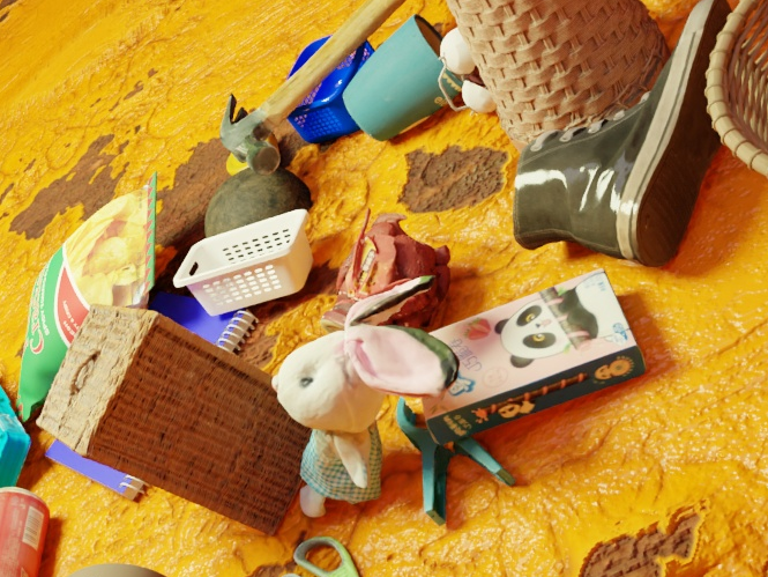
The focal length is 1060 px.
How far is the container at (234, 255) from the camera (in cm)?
100.9
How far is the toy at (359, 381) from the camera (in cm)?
76.9
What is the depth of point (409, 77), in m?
1.003
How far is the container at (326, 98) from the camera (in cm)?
112.4
